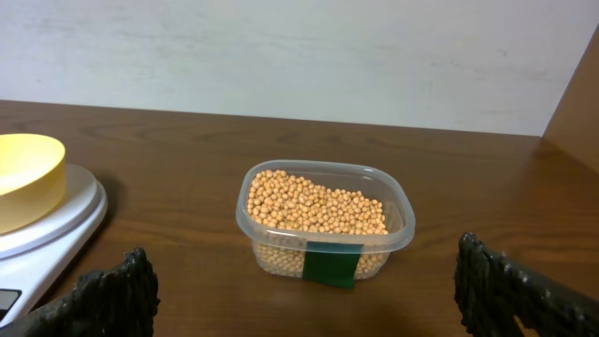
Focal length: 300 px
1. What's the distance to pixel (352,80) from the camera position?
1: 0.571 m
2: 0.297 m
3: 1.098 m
1
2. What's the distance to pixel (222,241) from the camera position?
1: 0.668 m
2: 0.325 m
2
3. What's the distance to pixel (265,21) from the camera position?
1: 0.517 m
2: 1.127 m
1
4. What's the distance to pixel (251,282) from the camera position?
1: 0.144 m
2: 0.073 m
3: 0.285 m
3
